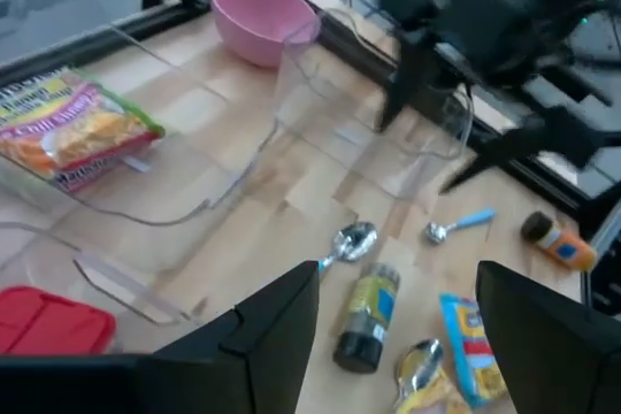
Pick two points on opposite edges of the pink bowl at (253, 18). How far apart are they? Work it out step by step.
Actual size ≈ 13.1 cm
Opposite edges: (220, 33), (316, 33)
Apparent size = 316 - 220 = 96 px
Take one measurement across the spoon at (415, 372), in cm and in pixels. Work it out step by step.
Actual size ≈ 3.5 cm
Opposite edges: (399, 361), (428, 382)
Apparent size = √((428 - 399)² + (382 - 361)²) = 36 px
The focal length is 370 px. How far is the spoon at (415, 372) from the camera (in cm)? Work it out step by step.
Distance = focal length · actual size / apparent size = 370 · 3.5 / 36 = 36.0 cm
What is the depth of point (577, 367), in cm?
6.4
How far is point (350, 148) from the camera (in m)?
0.534
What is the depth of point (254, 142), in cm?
46.9
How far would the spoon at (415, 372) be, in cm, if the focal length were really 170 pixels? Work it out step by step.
Distance = focal length · actual size / apparent size = 170 · 3.5 / 36 = 16.5 cm
